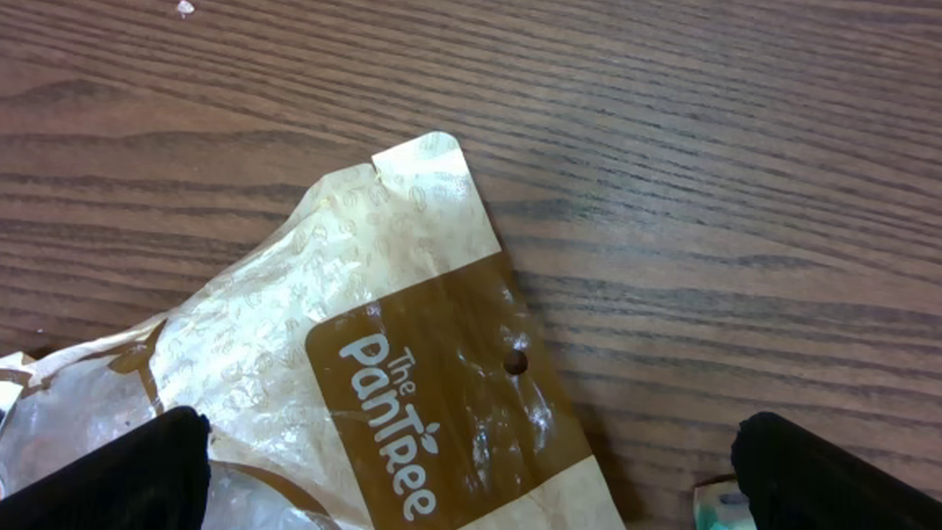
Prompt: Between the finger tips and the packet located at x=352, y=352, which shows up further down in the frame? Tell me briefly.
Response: The finger tips are further down in the frame.

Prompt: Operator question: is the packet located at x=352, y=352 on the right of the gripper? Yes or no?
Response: No.

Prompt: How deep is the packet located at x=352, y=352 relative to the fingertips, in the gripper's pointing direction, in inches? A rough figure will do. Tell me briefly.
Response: The axial distance from the jaws to the packet located at x=352, y=352 is 2 in.

